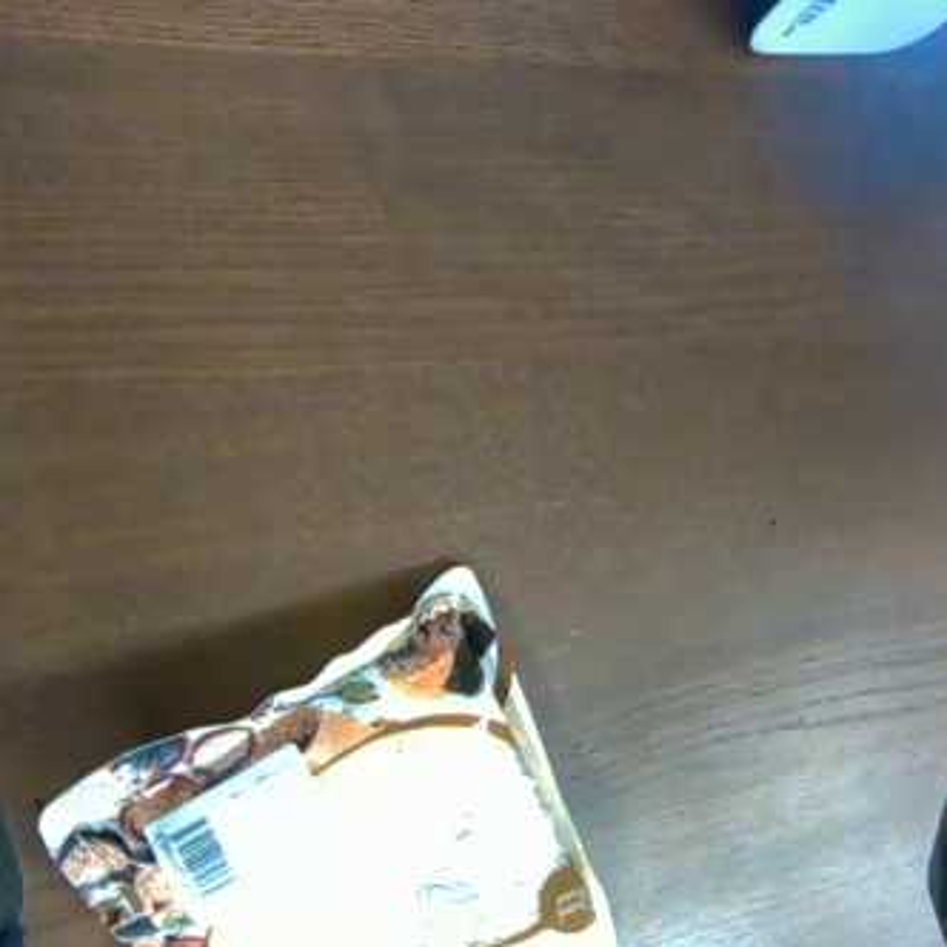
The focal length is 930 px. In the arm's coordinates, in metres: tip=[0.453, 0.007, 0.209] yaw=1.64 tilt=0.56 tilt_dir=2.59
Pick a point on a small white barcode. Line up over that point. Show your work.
Small white barcode: at (198, 851)
Spot straight below the gripper: (248, 610)
Gap right in the image ≈ -0.018 m
Gap up in the image ≈ -0.068 m
Image right, in the arm's axes = (cos(yaw), sin(yaw)) = (cos(1.64), sin(1.64)) = (-0.069, 0.998)
Image up, in the arm's axes = (-sin(yaw), cos(yaw)) = (-0.998, -0.069)
Move = gap right × image right + gap up × image up = -0.018 × (-0.069, 0.998) + (-0.068) × (-0.998, -0.069) = (0.069, -0.013) m
New position = tip + move = (0.453, 0.007) + (0.069, -0.013) = (0.522, -0.006) m
Length of the move = √(0.069² + (-0.013)²) = 0.070 m
Lined up before the move (within 0.02 m)? 0.070 ≥ 0.02, so no
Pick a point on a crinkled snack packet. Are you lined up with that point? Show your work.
Crinkled snack packet: at (323, 857)
Spot straight below the gripper: (248, 610)
Gap right in the image ≈ 0.021 m
Gap up in the image ≈ -0.076 m
Image right, in the arm's axes = (cos(yaw), sin(yaw)) = (cos(1.64), sin(1.64)) = (-0.069, 0.998)
Image up, in the arm's axes = (-sin(yaw), cos(yaw)) = (-0.998, -0.069)
Move = gap right × image right + gap up × image up = 0.021 × (-0.069, 0.998) + (-0.076) × (-0.998, -0.069) = (0.074, 0.026) m
New position = tip + move = (0.453, 0.007) + (0.074, 0.026) = (0.527, 0.033) m
Length of the move = √(0.074² + 0.026²) = 0.078 m
Lined up (within 0.02 m)? 0.078 ≥ 0.02, so no
